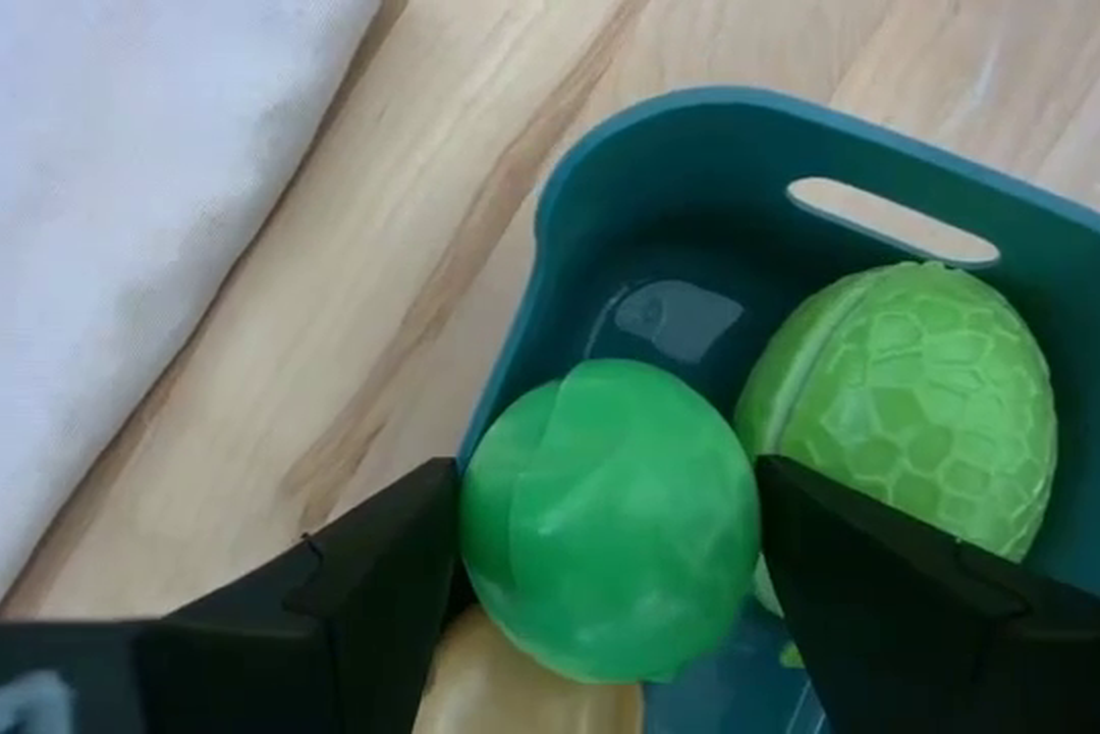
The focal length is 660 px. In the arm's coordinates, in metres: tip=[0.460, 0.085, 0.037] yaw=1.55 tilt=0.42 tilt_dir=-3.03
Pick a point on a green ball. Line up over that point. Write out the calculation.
Green ball: at (608, 492)
Spot straight below the gripper: (603, 480)
Gap right in the image ~ 0.000 m
Gap up in the image ~ 0.002 m
Image right, in the arm's axes = (cos(yaw), sin(yaw)) = (cos(1.55), sin(1.55)) = (0.021, 1.000)
Image up, in the arm's axes = (-sin(yaw), cos(yaw)) = (-1.000, 0.021)
Move = gap right * image right + gap up * image up = 0.000 * (0.021, 1.000) + 0.002 * (-1.000, 0.021) = (-0.002, 0.000) m
Target = tip + move = (0.460, 0.085) + (-0.002, 0.000) = (0.458, 0.085) m
Distance to move = sqrt((-0.002)**2 + 0.000**2) = 0.002 m
Already lined up (within 0.02 m)? 0.002 < 0.02, so yes
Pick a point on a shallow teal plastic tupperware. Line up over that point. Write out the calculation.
Shallow teal plastic tupperware: at (685, 253)
Spot straight below the gripper: (603, 480)
Gap right in the image ~ 0.017 m
Gap up in the image ~ 0.043 m
Image right, in the arm's axes = (cos(yaw), sin(yaw)) = (cos(1.55), sin(1.55)) = (0.021, 1.000)
Image up, in the arm's axes = (-sin(yaw), cos(yaw)) = (-1.000, 0.021)
Move = gap right * image right + gap up * image up = 0.017 * (0.021, 1.000) + 0.043 * (-1.000, 0.021) = (-0.043, 0.018) m
Target = tip + move = (0.460, 0.085) + (-0.043, 0.018) = (0.417, 0.103) m
Distance to move = sqrt((-0.043)**2 + 0.018**2) = 0.047 m
Already lined up (within 0.02 m)? 0.047 >= 0.02, so no
